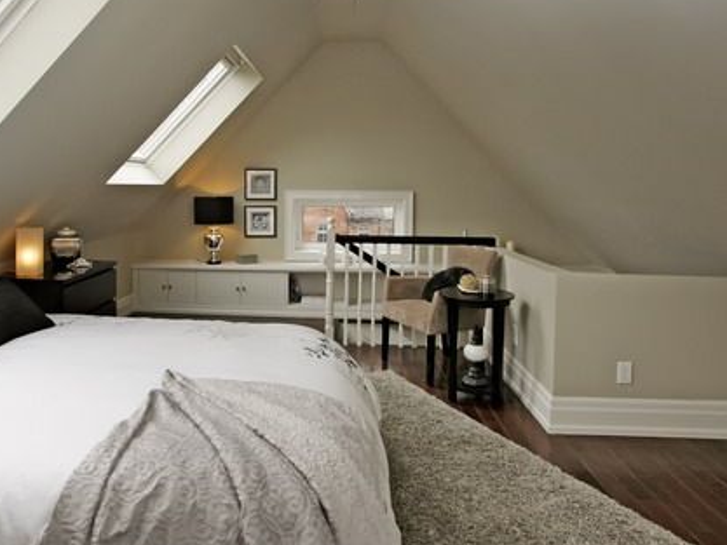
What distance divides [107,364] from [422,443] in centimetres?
169

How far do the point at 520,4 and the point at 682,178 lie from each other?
1.01 metres

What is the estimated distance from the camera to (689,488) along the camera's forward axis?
3.08 meters

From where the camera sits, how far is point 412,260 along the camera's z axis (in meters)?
6.55

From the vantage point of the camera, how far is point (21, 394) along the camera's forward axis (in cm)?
193

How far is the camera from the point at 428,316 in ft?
14.7

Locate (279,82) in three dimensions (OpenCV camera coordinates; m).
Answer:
(-0.80, -1.80, 6.37)

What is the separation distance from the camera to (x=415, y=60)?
589cm

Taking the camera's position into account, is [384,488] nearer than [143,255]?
Yes

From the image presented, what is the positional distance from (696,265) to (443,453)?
5.75 ft

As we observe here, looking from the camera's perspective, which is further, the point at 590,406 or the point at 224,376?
the point at 590,406

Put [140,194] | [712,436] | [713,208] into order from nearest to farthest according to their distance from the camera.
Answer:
[713,208], [712,436], [140,194]

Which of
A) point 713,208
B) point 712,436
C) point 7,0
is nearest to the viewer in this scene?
point 7,0

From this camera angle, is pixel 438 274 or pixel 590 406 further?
pixel 438 274

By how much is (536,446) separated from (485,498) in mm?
777

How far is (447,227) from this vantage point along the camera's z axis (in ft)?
22.2

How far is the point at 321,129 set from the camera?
6.65 metres

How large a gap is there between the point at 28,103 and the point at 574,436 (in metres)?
3.08

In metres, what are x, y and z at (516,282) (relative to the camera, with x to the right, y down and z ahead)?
(0.96, 0.06, 4.43)

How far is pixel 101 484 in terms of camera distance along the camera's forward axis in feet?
4.84

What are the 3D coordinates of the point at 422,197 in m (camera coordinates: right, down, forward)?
(0.57, -0.73, 6.73)

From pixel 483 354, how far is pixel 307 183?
123 inches

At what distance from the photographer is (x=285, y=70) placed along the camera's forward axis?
6113 millimetres
